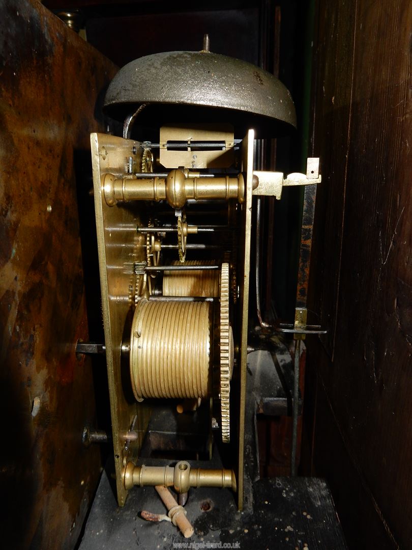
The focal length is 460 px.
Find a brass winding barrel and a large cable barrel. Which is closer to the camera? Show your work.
Brass winding barrel: pixel (192, 281), depth ≈ 28.1 cm
Large cable barrel: pixel (171, 349), depth ≈ 21.3 cm
Comparison: 21.3 < 28.1
Answer: large cable barrel
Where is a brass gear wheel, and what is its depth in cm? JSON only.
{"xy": [225, 351], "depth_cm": 19.8}
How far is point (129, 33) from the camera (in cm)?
34.8
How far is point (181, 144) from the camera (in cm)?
24.8
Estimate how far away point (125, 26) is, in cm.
34.8
